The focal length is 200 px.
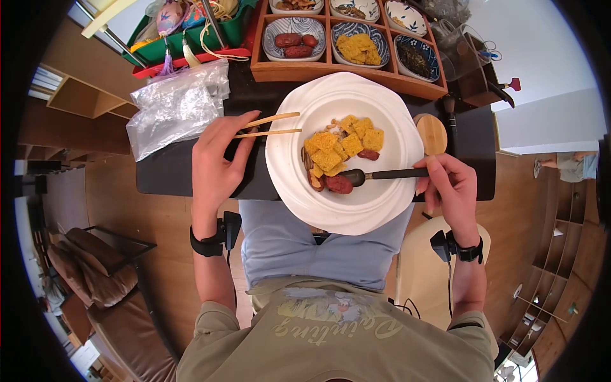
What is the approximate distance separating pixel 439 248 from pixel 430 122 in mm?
221

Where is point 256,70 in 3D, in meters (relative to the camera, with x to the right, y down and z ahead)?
(-0.082, -0.162, 0.233)

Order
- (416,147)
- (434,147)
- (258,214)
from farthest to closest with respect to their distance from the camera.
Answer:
(258,214), (434,147), (416,147)

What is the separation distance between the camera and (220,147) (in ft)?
0.678

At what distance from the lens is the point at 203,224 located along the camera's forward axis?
0.244 metres

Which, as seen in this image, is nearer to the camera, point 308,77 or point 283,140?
point 283,140

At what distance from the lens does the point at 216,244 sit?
268 millimetres

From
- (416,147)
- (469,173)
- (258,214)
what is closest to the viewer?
(469,173)

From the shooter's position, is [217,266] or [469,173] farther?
[217,266]

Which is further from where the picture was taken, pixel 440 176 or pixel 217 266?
pixel 217 266

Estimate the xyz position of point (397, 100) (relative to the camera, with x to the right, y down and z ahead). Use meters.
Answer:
(0.120, -0.123, 0.247)

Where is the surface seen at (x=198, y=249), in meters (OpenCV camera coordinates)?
(-0.183, 0.101, 0.258)

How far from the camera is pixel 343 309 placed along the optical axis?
0.924 feet

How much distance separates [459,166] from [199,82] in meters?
0.379

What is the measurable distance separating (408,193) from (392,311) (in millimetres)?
231

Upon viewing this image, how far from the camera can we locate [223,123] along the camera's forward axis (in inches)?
8.36

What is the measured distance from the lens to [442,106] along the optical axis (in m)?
0.311

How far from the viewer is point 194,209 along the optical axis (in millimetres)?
240

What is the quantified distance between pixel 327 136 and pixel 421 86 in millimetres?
183

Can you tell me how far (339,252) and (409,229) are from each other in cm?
33.7

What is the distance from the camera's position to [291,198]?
243 mm

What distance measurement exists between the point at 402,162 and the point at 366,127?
72 millimetres

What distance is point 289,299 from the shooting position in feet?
1.024
